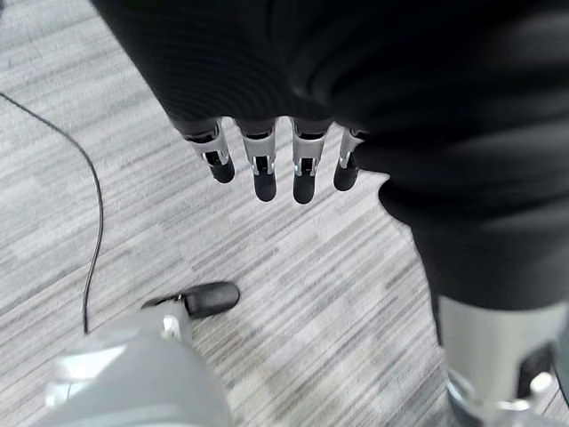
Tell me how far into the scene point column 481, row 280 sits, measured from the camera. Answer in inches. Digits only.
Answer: 2.2
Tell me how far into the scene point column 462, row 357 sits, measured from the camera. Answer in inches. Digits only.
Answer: 2.7
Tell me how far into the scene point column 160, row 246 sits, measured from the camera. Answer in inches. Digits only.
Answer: 21.0
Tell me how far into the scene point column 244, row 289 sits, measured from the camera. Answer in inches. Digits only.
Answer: 21.9
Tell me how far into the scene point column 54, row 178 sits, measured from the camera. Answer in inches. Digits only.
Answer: 20.3
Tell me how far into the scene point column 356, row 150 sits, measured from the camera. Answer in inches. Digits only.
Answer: 2.5
